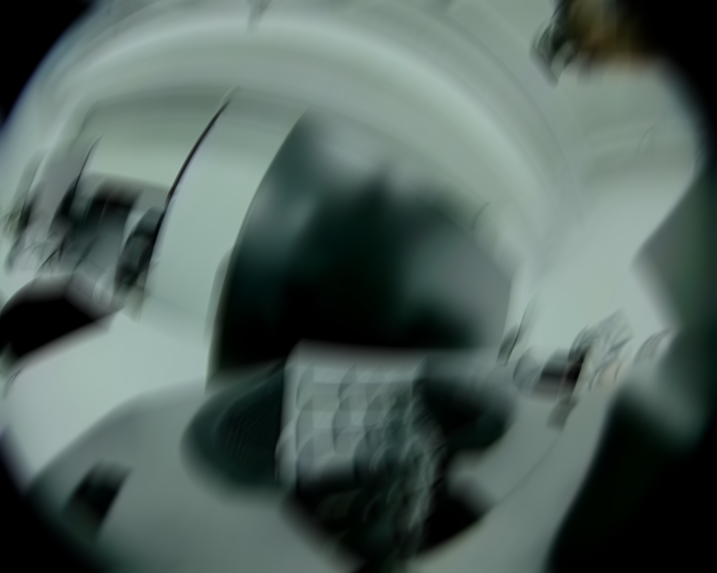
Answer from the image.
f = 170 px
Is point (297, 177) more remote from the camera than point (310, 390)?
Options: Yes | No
Yes
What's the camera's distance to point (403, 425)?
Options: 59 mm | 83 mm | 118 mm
83 mm
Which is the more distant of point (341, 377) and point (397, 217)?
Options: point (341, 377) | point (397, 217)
point (397, 217)
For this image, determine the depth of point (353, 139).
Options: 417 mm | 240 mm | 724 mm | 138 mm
724 mm
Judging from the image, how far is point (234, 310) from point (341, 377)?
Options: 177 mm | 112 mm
112 mm
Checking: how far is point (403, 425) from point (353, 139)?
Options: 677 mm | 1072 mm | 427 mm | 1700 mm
1072 mm
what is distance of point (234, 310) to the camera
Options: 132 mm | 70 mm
132 mm
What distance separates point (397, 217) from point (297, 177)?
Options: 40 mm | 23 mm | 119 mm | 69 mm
119 mm
